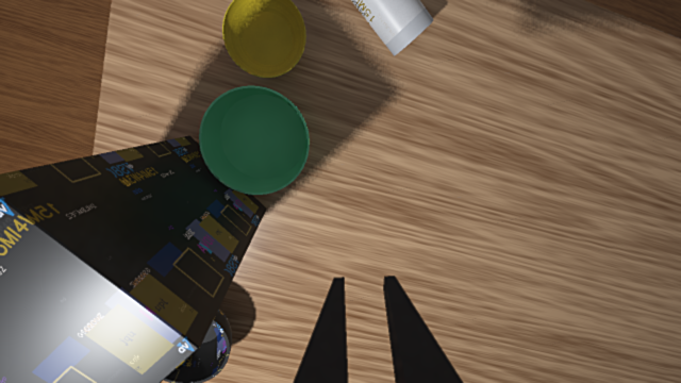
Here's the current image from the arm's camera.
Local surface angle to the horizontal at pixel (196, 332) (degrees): 90°
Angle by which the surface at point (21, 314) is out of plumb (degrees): 90°
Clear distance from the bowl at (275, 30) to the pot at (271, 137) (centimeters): 1.2cm
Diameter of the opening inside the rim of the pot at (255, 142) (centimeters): 10.6cm
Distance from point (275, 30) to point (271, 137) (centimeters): 11.6cm
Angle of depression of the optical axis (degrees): 75°
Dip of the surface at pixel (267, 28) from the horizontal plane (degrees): 0°
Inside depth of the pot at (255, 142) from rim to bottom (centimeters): 5.3cm
